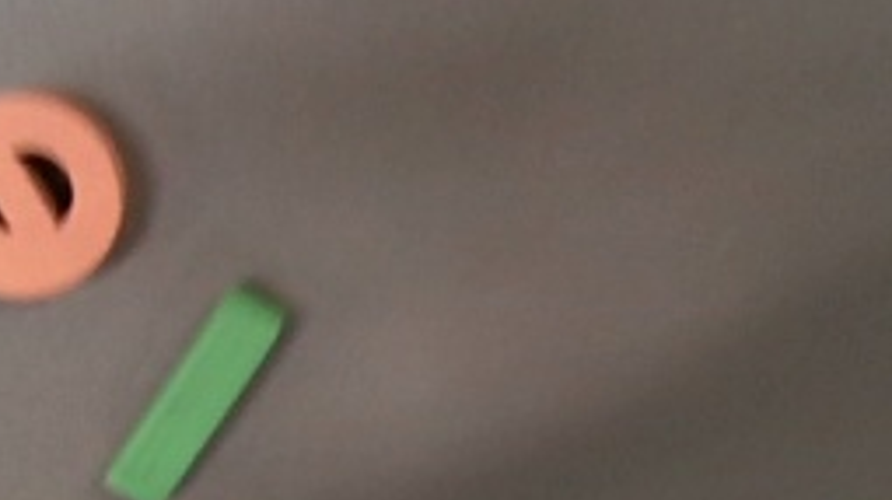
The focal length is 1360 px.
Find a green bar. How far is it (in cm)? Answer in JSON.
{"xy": [239, 337], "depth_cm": 17.6}
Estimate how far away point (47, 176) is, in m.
0.174
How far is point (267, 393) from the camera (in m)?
0.184
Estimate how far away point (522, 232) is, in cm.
18.0
